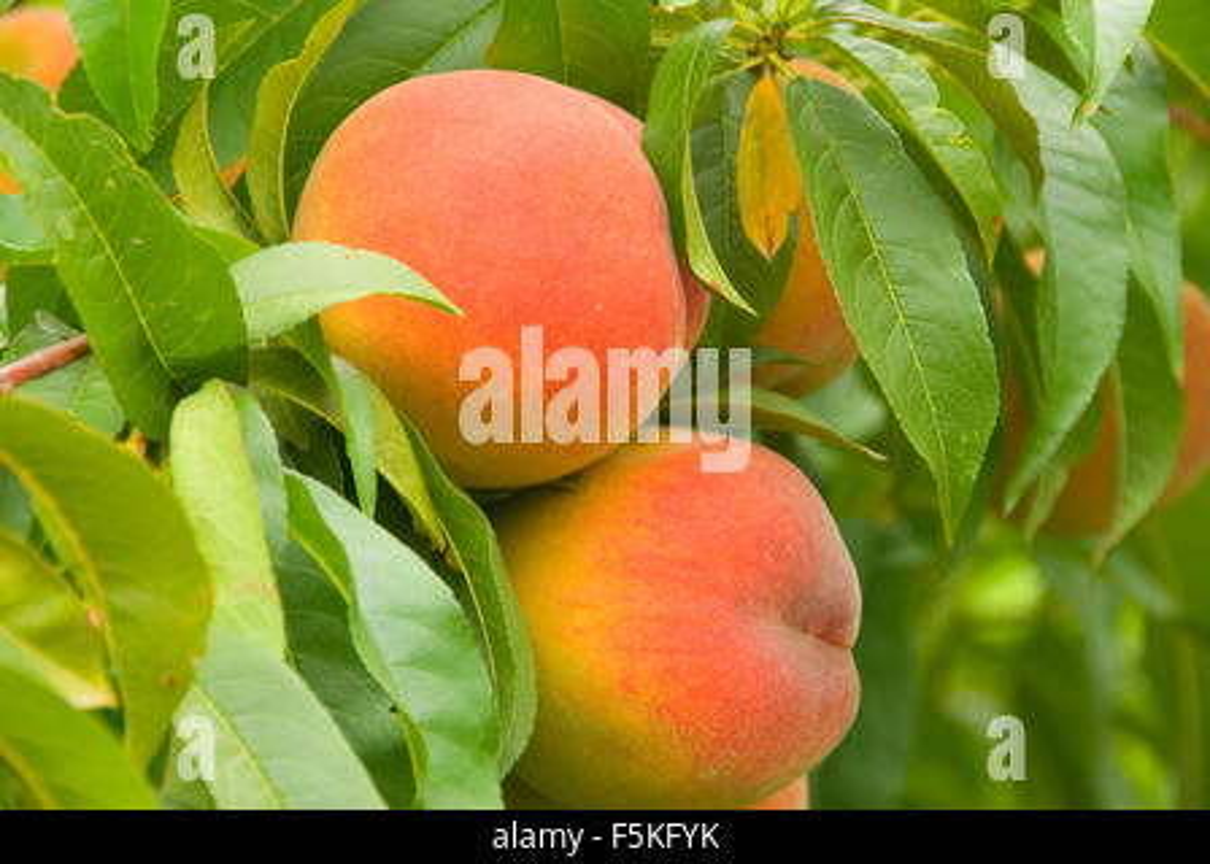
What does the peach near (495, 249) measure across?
about 7 cm
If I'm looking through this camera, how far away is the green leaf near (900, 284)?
about 48 cm
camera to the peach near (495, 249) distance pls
about 45 cm
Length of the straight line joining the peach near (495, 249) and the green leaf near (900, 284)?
about 8 cm
